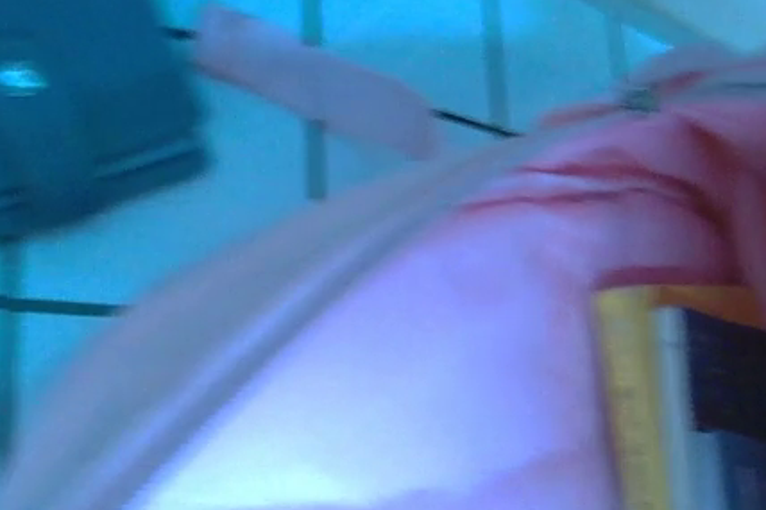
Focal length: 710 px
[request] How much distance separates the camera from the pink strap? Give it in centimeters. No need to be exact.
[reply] 26 cm.
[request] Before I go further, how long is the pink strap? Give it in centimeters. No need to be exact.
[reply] 11 cm.
